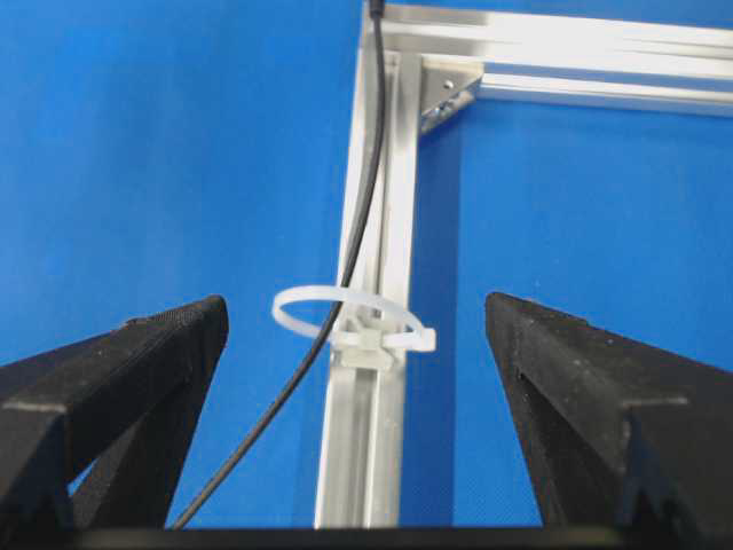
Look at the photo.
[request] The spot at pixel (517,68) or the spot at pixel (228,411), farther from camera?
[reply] My answer is the spot at pixel (517,68).
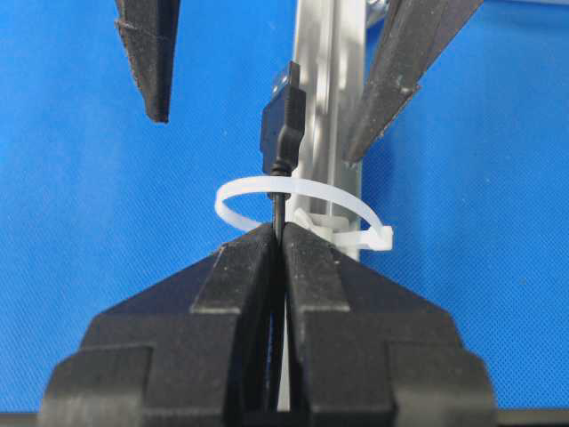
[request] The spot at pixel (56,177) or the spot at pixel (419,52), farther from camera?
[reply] My answer is the spot at pixel (56,177).
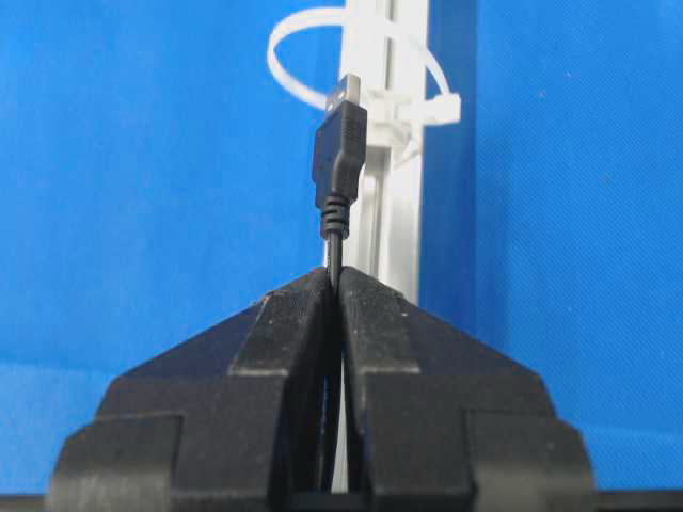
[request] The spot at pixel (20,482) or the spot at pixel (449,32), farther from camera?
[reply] My answer is the spot at pixel (449,32).
